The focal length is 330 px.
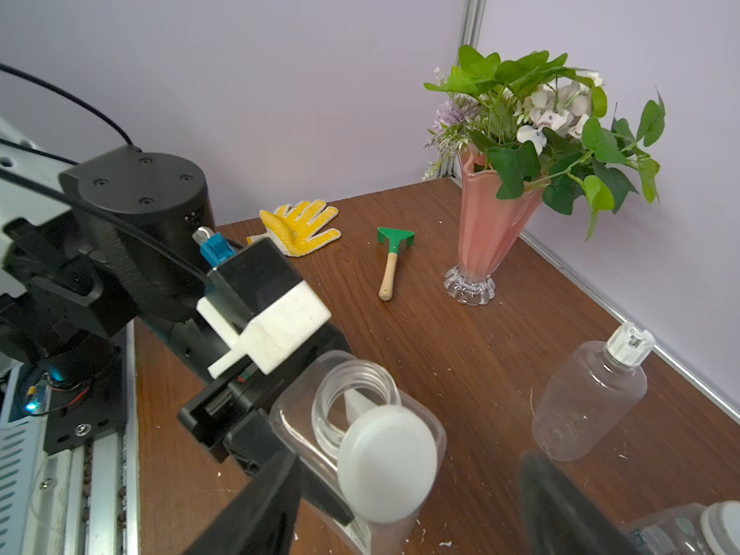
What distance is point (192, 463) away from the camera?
38.5 cm

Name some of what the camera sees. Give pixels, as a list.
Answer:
- round white cap [388,465]

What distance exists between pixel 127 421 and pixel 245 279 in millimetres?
400

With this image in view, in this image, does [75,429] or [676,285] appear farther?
[676,285]

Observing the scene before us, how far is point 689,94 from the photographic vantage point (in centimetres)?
41.1

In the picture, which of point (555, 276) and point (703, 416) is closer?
point (703, 416)

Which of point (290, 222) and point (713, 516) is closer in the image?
point (713, 516)

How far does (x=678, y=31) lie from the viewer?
40.8cm

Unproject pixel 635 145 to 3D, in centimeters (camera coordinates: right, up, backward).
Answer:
(29.8, 13.8, -35.0)

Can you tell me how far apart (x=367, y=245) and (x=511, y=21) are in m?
0.503

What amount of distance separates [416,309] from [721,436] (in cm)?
45.7

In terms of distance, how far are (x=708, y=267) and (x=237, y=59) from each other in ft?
2.588

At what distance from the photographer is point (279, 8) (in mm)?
569

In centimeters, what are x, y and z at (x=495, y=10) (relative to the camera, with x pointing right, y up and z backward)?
(26.1, 51.6, -67.5)

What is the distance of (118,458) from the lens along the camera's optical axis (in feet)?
1.294

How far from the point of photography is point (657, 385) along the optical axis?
0.469 meters

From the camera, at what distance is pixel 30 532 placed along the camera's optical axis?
343mm

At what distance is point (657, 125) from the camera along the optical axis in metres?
0.337
